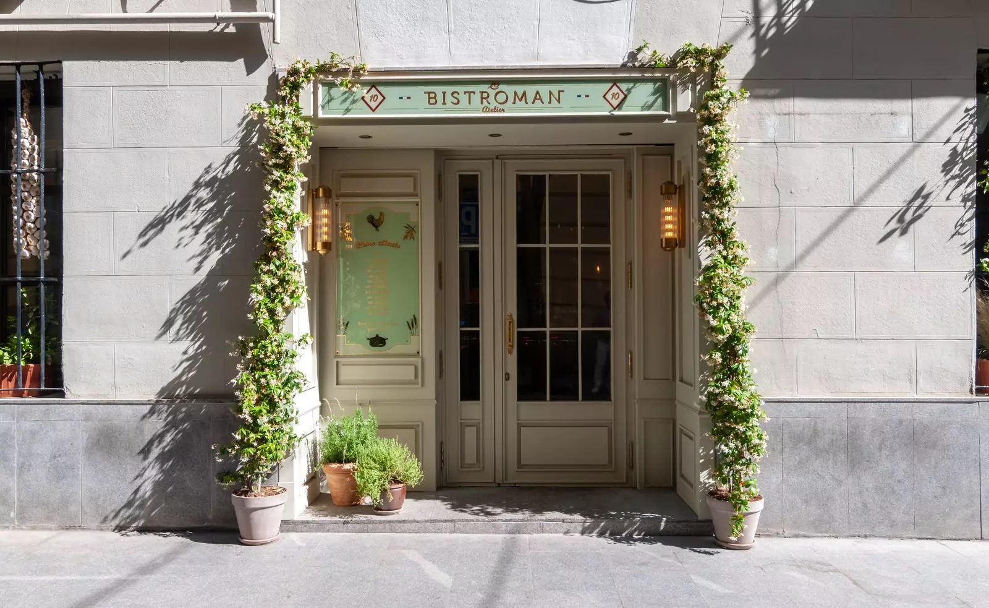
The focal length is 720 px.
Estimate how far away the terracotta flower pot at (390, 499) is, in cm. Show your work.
Edge pixels: (404, 483), (381, 515)
Physical size ~ 30.1 cm
Size in the image = sqrt((404 - 381)**2 + (515 - 483)**2) = 39 px
Depth = focal length * physical size / size in the image = 720 * 30.1 / 39 = 555.7 cm
